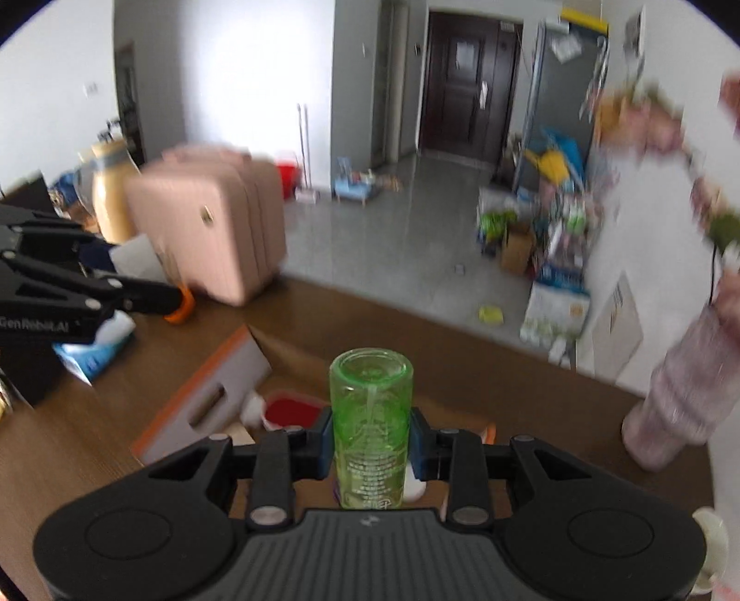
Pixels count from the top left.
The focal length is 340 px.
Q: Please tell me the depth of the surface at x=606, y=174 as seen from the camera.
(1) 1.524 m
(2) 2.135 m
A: (1)
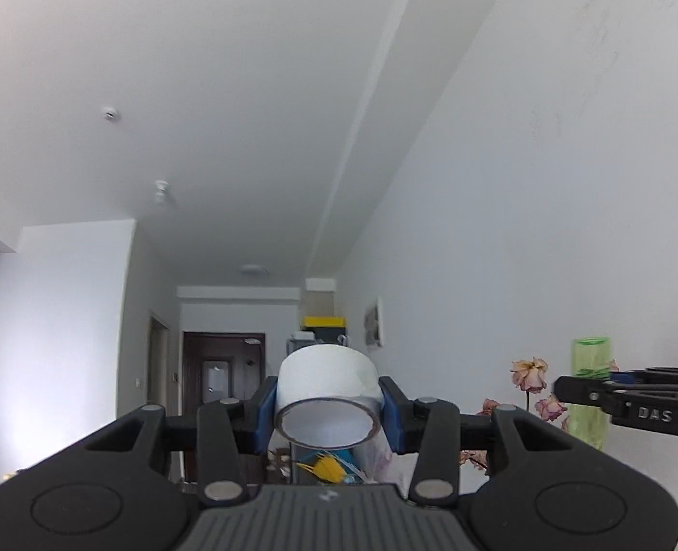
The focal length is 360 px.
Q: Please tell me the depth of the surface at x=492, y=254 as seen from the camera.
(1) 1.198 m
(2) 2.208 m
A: (1)
